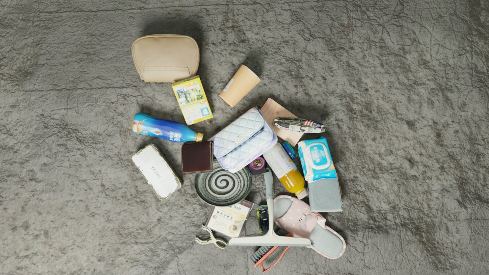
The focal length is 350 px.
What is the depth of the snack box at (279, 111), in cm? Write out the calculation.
Endpoints: (261, 108), (301, 136)
Actual span ≈ 16.0 cm
Span in the image = √((301 - 261)² + (136 - 108)²) = 49 px
Depth = focal length × actual span / span in the image = 350 × 16.0 / 49 = 114.3 cm
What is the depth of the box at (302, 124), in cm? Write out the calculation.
Endpoints: (272, 121), (325, 129)
Actual span ≈ 16.4 cm
Span in the image = √((325 - 272)² + (129 - 121)²) = 54 px
Depth = focal length × actual span / span in the image = 350 × 16.4 / 54 = 106.3 cm
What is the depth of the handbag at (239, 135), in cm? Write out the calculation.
Endpoints: (217, 159), (268, 123)
Actual span ≈ 19.1 cm
Span in the image = √((268 - 217)² + (159 - 123)²) = 62 px
Depth = focal length × actual span / span in the image = 350 × 19.1 / 62 = 107.8 cm
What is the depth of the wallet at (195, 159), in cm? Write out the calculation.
Endpoints: (197, 142), (196, 173)
Actual span ≈ 9.6 cm
Span in the image = √((197 - 196)² + (173 - 142)²) = 31 px
Depth = focal length × actual span / span in the image = 350 × 9.6 / 31 = 108.4 cm
